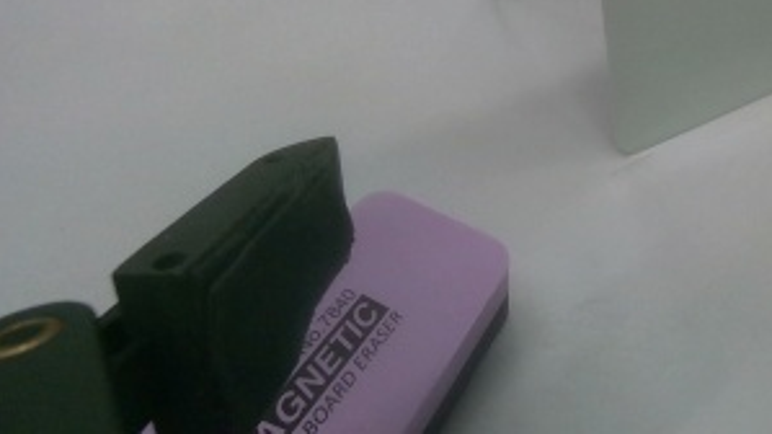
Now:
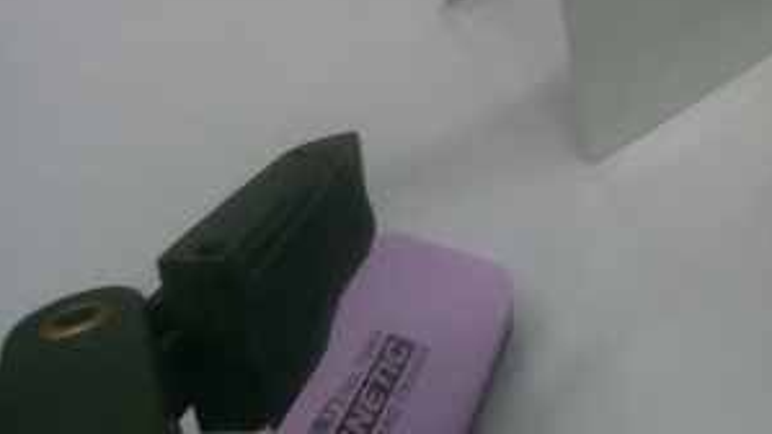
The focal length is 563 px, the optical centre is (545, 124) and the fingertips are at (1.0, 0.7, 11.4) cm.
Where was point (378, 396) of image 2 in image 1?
[335, 359]
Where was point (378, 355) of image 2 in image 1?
[345, 315]
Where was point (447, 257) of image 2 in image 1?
[442, 223]
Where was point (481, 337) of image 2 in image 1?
[461, 308]
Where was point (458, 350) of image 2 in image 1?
[433, 320]
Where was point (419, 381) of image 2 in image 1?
[384, 348]
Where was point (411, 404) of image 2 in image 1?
[370, 372]
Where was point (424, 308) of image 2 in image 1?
[408, 273]
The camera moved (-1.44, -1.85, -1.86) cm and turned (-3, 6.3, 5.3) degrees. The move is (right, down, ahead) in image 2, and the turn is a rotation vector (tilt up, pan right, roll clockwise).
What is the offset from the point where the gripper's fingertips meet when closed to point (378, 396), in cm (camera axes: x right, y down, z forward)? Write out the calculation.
In image 1: (335, 359)
Lens distortion: small
Without the rotation = (335, 359) rotated by (3, -6.3, -5.3) degrees = (289, 357)
Shift in x = 289 - 378 = -89 px
Pixels from centre = 289 - 545 = -256 px
Depth = (focal length · move right - pixels from centre · move ahead) / shift = (563 · (-1.44) - (-256) · (-1.86)) / (-89) = (-810.72 - 476.16) / (-89) = -1286.88 / (-89) = 14.5 cm
Right of the camera = (x - centre x) · depth / focal length = (378 - 545) · 14.5 / 563 = -4.3 cm
Down from the camera = (y - centre y) · depth / focal length = (396 - 124) · 14.5 / 563 = 7.0 cm
From the fingertips = (right, down, depth) - fingertips = (-4.3, 7.0, 14.5) - (1.0, 0.7, 11.4) = (-5.3, 6.3, 3.1) cm
If I closed now, would that point be between the fingertips? no
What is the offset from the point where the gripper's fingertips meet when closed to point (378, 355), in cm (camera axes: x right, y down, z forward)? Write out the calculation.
In image 1: (345, 315)
Lens distortion: small
Without the rotation = (345, 315) rotated by (3, -6.3, -5.3) degrees = (295, 311)
Shift in x = 295 - 378 = -83 px
Pixels from centre = 295 - 545 = -250 px
Depth = (focal length · move right - pixels from centre · move ahead) / shift = (563 · (-1.44) - (-250) · (-1.86)) / (-83) = (-810.72 - 465) / (-83) = -1275.72 / (-83) = 15.4 cm
Right of the camera = (x - centre x) · depth / focal length = (378 - 545) · 15.4 / 563 = -4.6 cm
Down from the camera = (y - centre y) · depth / focal length = (355 - 124) · 15.4 / 563 = 6.3 cm
From the fingertips = (right, down, depth) - fingertips = (-4.6, 6.3, 15.4) - (1.0, 0.7, 11.4) = (-5.6, 5.6, 4.0) cm
If I closed now, would that point be between the fingertips? no
